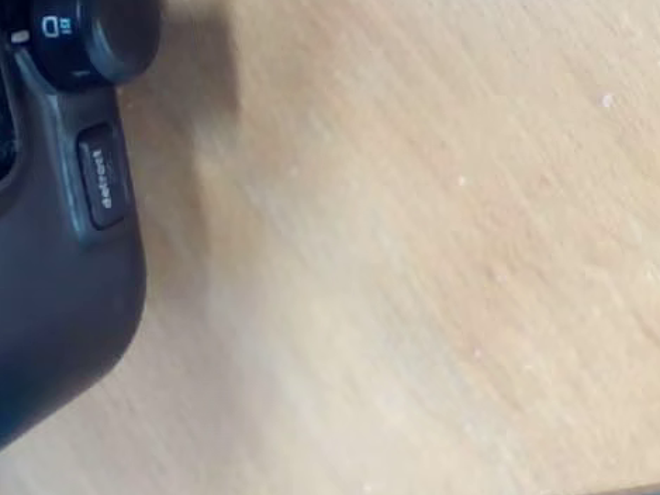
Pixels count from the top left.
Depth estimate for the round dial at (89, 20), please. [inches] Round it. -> 11
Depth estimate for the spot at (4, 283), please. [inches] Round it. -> 11
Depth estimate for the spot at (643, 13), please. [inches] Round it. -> 11
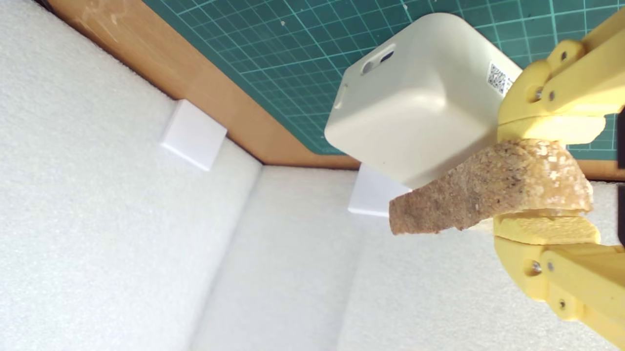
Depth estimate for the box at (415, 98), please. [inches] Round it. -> 8
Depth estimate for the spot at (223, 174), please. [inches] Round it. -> 21
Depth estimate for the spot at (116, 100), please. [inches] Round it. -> 16
